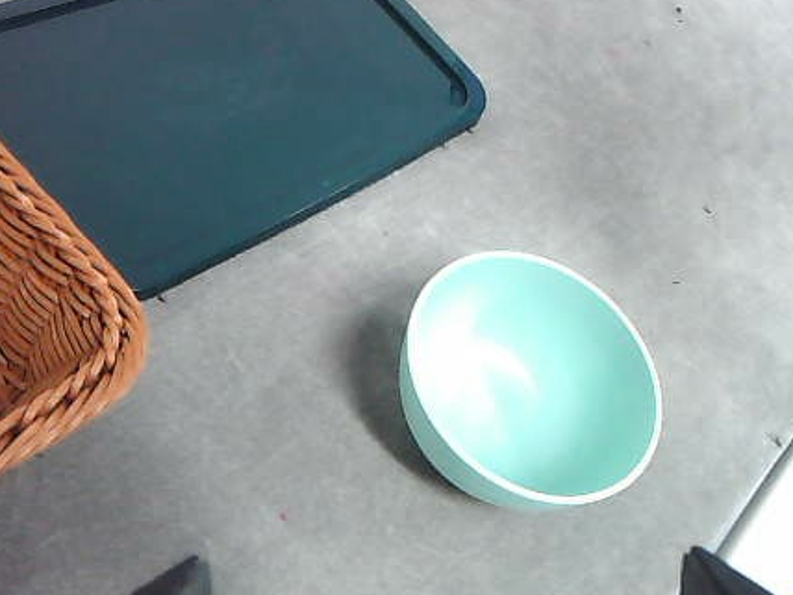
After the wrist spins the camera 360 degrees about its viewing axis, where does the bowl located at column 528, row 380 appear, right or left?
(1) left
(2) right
2
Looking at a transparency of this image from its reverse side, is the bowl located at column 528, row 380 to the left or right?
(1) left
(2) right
1
